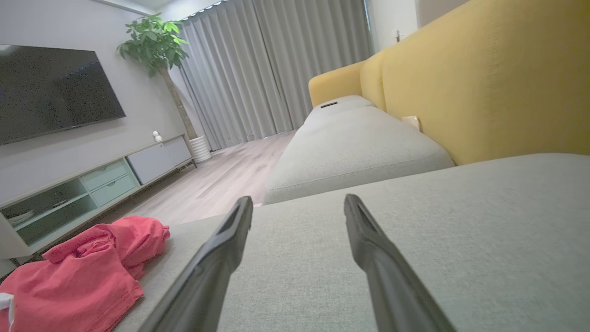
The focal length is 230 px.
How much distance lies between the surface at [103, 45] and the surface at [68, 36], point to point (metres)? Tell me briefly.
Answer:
Straight line: 0.4 m.
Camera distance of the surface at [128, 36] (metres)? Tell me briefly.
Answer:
Looks like 2.8 m.
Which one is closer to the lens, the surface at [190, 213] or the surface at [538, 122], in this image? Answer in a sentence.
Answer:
The surface at [538, 122] is nearer.
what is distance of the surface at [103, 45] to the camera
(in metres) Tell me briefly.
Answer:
Roughly 2.5 m.
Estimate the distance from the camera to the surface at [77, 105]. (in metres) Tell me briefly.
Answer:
2.1 m.
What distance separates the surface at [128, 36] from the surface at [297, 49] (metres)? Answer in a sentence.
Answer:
I'd say 2.3 m.
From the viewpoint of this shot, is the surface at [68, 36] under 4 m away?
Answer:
Yes
